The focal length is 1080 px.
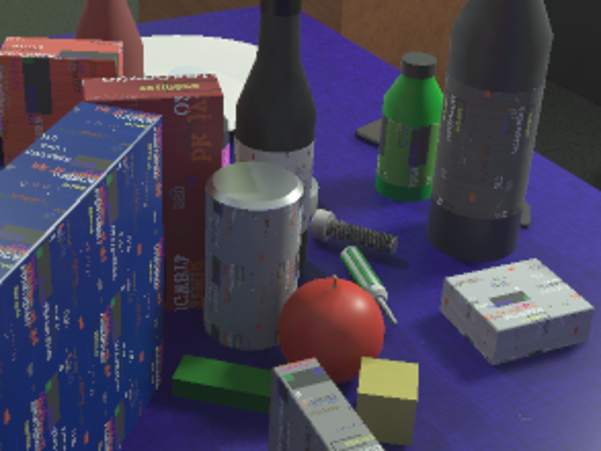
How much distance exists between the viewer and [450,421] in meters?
0.721

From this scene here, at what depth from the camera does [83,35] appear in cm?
86.6

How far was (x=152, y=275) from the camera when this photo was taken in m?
0.678

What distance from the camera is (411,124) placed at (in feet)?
3.067

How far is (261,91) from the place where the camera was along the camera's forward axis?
2.543 feet

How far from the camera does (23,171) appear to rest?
0.569 meters

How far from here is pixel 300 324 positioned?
2.341 feet

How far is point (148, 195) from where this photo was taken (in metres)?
0.644

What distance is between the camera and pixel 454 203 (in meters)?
0.875
